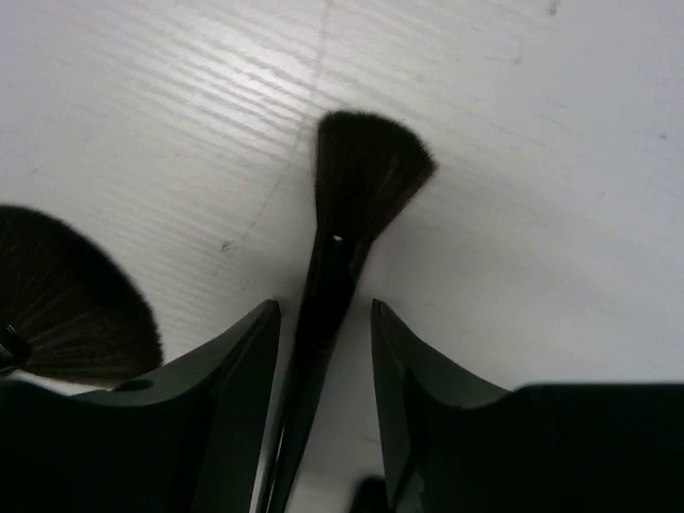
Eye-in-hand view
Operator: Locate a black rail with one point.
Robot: I'd need a view that shows the black rail, and this one doesn't.
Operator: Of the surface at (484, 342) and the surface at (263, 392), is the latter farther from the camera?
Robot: no
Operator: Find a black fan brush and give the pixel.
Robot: (369, 166)
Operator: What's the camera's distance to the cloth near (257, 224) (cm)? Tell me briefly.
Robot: I can't find the cloth in this picture.
